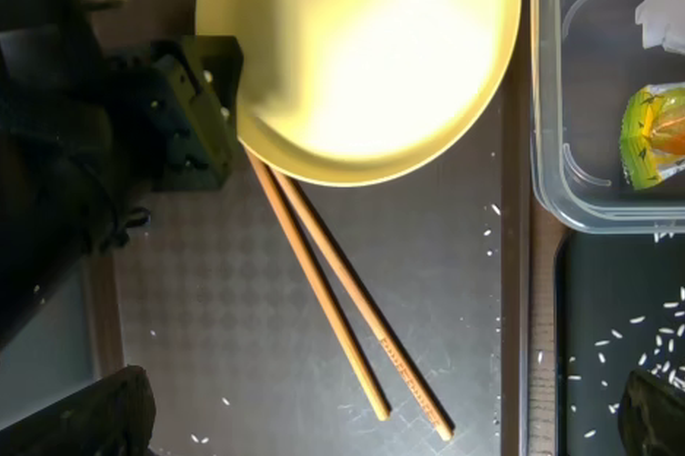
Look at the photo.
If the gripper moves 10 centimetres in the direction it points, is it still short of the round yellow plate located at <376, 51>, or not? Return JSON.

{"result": true}

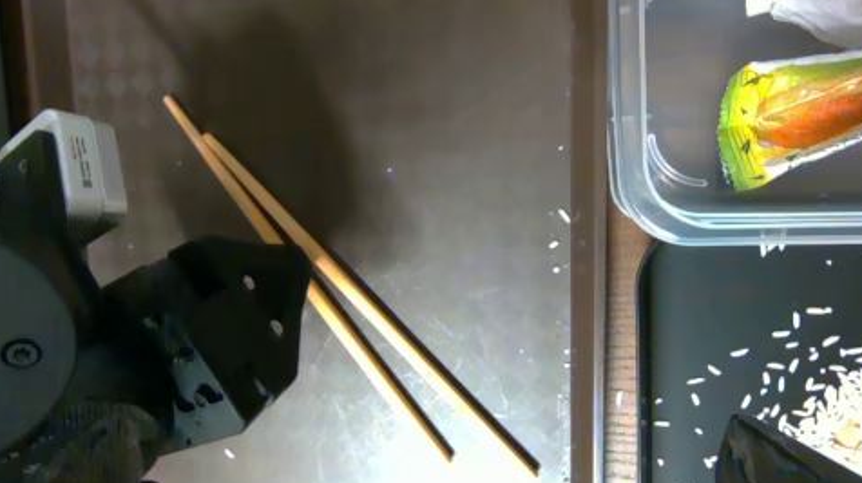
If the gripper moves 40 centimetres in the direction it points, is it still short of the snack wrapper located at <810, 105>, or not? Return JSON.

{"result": false}

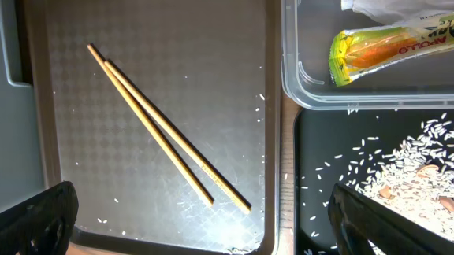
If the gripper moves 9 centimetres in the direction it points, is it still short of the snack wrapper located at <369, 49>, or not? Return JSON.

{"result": true}

